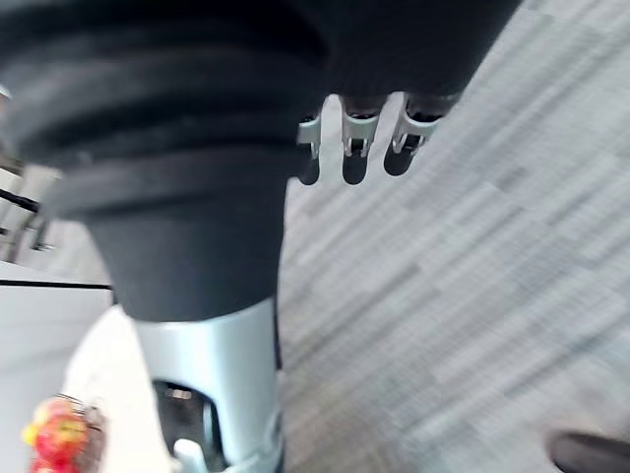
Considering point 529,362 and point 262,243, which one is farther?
point 529,362

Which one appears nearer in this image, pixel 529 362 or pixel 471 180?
pixel 529 362

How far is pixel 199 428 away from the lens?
63mm

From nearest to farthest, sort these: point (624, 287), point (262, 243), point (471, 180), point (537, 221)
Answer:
point (262, 243) → point (624, 287) → point (537, 221) → point (471, 180)

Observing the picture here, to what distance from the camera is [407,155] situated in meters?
0.15

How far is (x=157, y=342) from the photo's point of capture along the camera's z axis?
6.1 centimetres

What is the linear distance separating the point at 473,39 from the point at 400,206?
2.353ft

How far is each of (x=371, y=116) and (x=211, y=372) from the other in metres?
0.11

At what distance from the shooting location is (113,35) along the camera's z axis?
4.0 centimetres

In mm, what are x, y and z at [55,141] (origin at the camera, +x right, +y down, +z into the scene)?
(-41, -17, 48)

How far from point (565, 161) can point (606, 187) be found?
0.288ft

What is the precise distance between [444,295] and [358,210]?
0.32 m

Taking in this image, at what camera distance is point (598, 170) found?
0.54m

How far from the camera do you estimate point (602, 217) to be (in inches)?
20.21

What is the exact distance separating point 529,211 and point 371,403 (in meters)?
0.50

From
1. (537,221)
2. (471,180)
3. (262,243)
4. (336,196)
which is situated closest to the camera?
(262,243)

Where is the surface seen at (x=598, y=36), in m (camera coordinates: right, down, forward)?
(0.625, -0.453, 0.610)

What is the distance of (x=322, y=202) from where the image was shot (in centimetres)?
91.5

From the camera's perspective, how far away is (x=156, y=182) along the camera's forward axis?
0.159ft

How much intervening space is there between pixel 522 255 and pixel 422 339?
24.8 cm

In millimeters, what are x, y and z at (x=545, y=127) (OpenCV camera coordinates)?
(504, -254, 620)

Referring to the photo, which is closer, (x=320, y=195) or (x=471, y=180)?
(x=471, y=180)

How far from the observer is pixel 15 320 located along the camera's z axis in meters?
1.08
